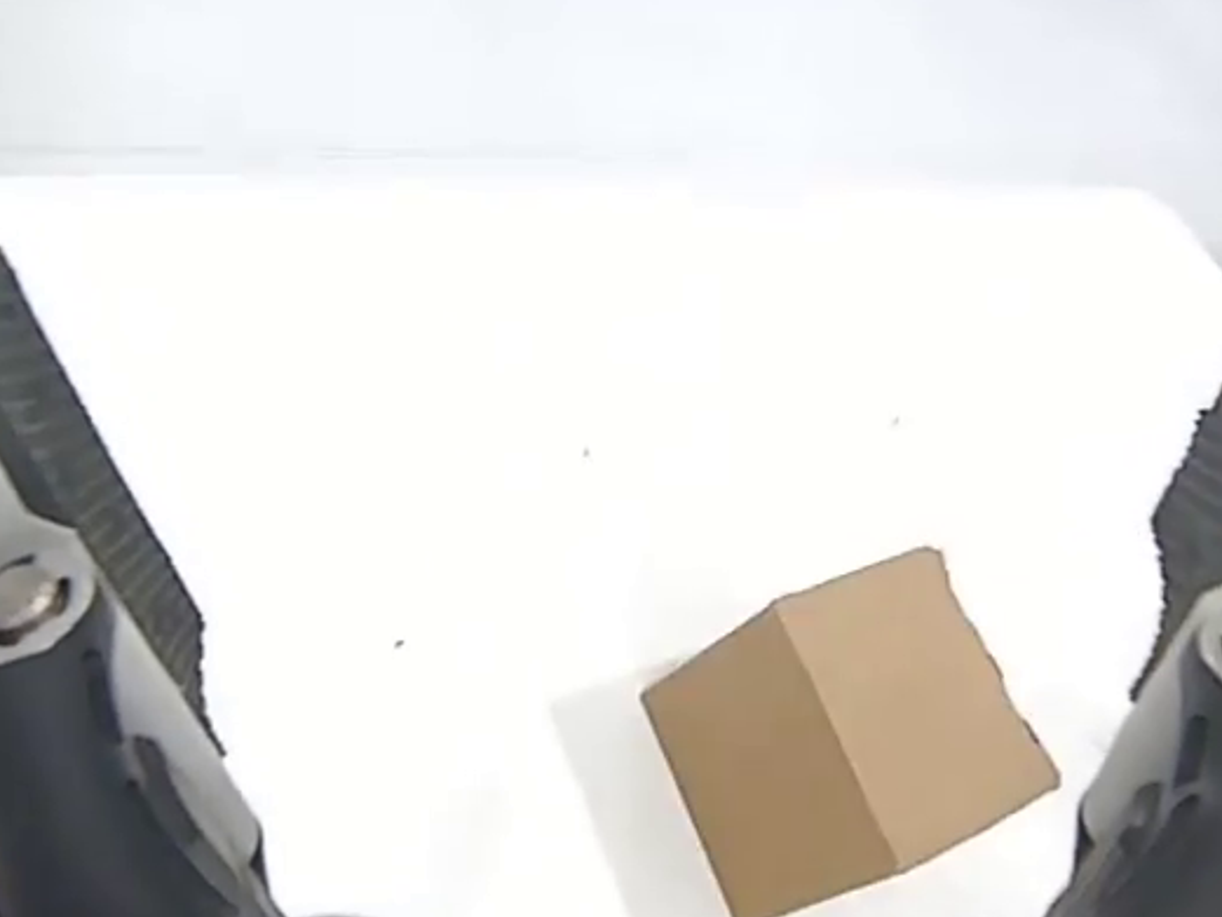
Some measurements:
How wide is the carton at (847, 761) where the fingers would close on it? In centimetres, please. 11
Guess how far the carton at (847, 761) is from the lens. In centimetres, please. 32
